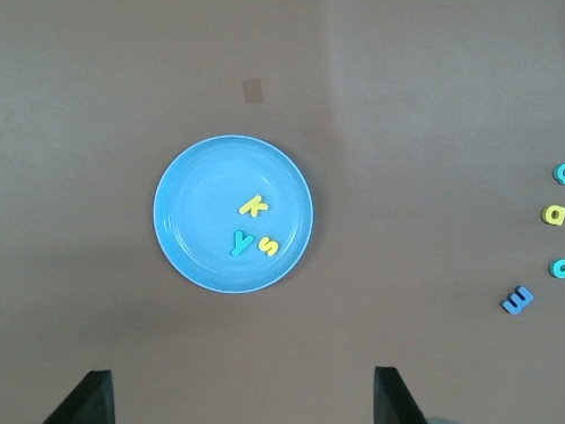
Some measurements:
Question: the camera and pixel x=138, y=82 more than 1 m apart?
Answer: No

